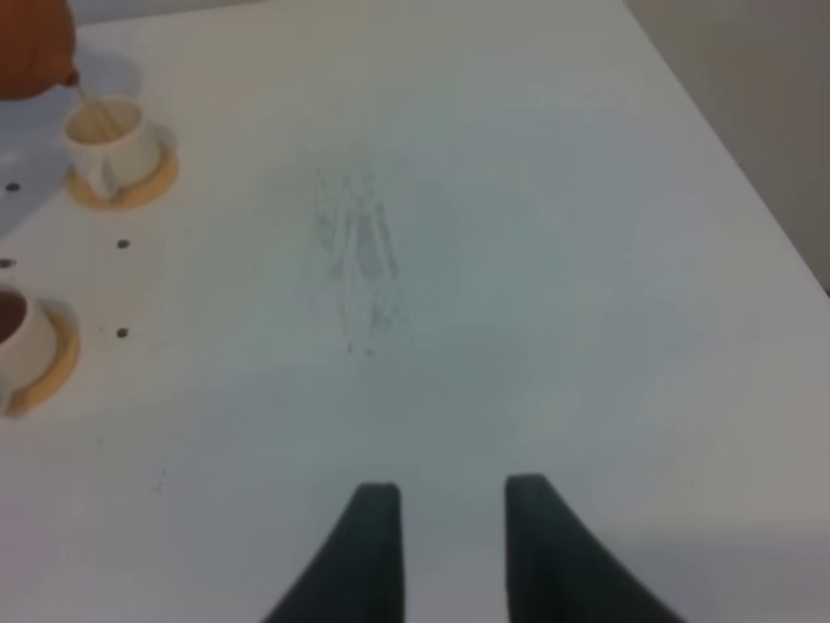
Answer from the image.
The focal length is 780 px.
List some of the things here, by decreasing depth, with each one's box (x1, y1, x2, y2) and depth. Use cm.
- round wooden coaster: [65, 145, 179, 212], 46.2 cm
- white cup: [64, 97, 161, 200], 44.6 cm
- round wooden coaster: [6, 308, 79, 417], 37.7 cm

